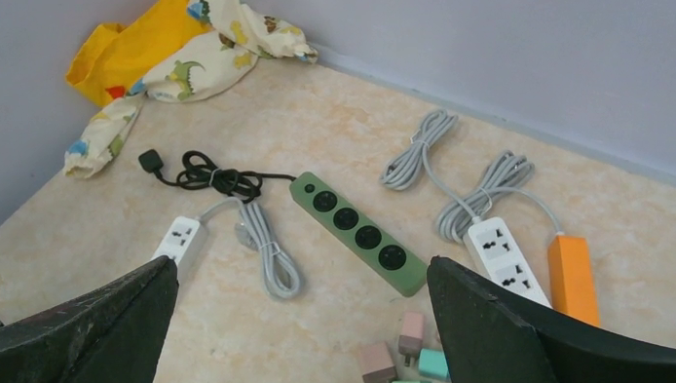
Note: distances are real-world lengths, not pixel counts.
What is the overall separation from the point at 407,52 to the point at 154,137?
50.3 cm

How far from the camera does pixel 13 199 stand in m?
0.793

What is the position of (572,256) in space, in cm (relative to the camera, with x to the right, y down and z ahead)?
(28.2, 7.9, 51.8)

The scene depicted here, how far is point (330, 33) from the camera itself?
820 mm

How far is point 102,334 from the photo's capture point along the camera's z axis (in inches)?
3.55

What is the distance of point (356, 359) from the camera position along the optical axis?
53.3 centimetres

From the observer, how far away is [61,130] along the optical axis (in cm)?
82.2

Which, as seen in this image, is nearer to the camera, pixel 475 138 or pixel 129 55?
pixel 475 138

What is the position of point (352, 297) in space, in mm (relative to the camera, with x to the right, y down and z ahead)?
(19, 146, 578)

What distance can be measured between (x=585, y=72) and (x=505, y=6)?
14.2cm

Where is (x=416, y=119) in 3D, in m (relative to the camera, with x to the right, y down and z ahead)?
(0.135, -0.124, 0.739)

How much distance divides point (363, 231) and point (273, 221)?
0.154 metres

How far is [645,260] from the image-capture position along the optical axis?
55.4 cm

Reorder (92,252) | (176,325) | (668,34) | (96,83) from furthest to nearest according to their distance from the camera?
(96,83) → (92,252) → (176,325) → (668,34)

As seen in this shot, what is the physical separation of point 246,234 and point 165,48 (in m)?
0.466

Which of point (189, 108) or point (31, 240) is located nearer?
point (31, 240)

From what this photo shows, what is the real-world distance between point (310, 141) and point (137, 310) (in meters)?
0.648

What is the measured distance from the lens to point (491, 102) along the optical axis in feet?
2.362

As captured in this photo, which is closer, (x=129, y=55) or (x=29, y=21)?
(x=29, y=21)

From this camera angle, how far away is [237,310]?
0.590 meters

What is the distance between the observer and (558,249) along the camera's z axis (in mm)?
529

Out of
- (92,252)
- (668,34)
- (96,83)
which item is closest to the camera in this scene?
(668,34)

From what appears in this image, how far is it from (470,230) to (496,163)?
0.132 m
